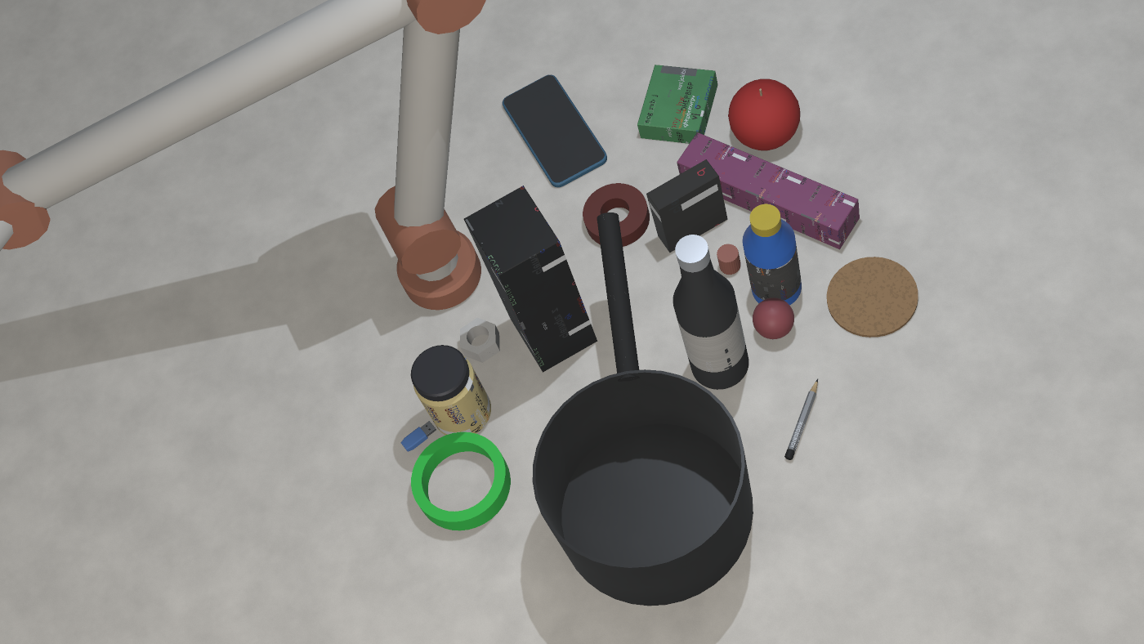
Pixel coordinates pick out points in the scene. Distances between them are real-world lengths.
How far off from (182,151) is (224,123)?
60 millimetres

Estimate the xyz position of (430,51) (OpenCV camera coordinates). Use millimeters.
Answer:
(-128, -245, 1473)

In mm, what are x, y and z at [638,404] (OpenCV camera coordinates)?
(66, 82, 1616)

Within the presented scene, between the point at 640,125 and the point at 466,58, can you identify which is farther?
the point at 466,58

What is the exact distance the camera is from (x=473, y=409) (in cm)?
165.1

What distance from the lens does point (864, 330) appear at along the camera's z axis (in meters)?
1.659

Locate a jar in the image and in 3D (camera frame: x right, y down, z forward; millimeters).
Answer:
(450, 391), at (-120, 68, 1605)

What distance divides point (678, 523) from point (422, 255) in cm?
38.1

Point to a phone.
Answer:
(554,131)

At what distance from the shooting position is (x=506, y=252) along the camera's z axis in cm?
154.6

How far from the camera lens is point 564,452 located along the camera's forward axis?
1.605 metres

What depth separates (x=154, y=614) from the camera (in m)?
1.664

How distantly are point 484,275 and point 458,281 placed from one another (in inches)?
1.87

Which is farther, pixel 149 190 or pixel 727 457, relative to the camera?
pixel 149 190

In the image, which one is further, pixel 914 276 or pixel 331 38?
pixel 914 276

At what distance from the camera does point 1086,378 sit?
5.227 feet

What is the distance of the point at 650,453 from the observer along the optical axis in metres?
1.640

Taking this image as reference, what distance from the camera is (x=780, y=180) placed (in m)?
1.723

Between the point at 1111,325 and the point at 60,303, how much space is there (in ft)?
3.790
